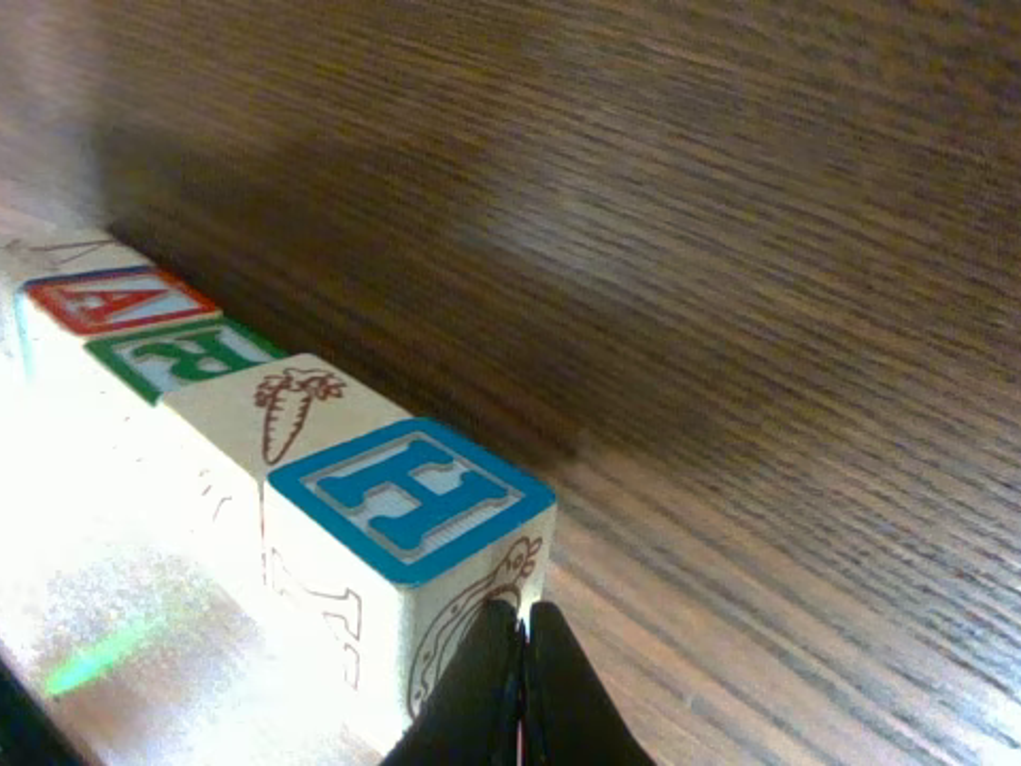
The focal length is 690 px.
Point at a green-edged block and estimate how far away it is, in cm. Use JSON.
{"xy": [169, 358], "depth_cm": 12.2}
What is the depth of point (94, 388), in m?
0.123
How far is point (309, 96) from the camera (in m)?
0.124
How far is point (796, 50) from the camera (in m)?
0.079
